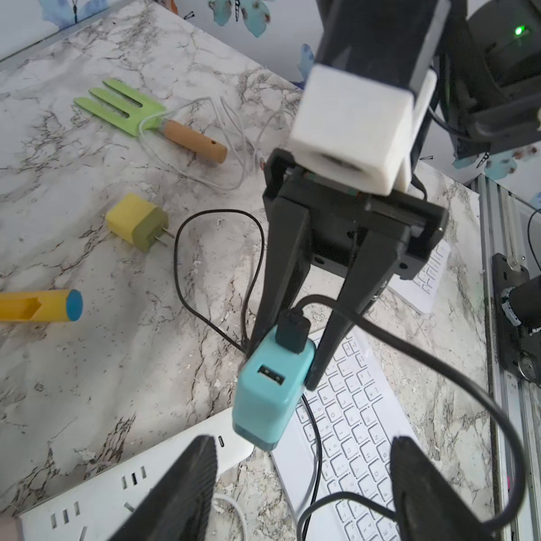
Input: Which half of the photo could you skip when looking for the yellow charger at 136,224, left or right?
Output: Right
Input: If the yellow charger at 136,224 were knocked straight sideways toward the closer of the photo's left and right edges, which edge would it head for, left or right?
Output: Left
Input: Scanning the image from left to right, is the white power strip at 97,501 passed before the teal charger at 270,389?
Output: Yes
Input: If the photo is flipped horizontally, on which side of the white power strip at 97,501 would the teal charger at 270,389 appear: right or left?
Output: Left
